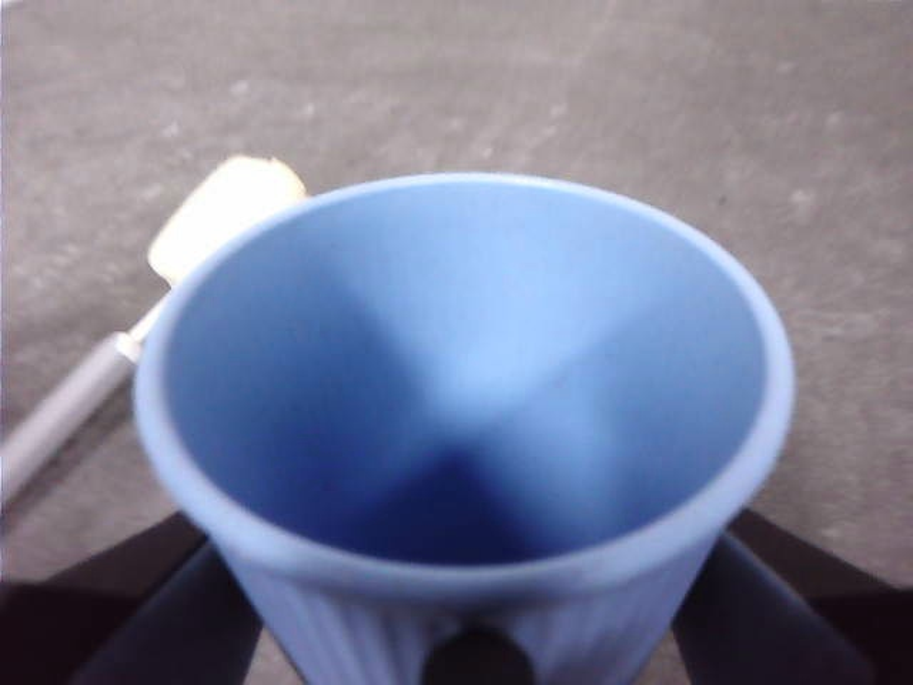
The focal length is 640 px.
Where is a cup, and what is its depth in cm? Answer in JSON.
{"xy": [445, 406], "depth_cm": 12.9}
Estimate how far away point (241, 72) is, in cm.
52.3
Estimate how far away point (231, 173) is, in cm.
31.4
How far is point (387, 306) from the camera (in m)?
0.116
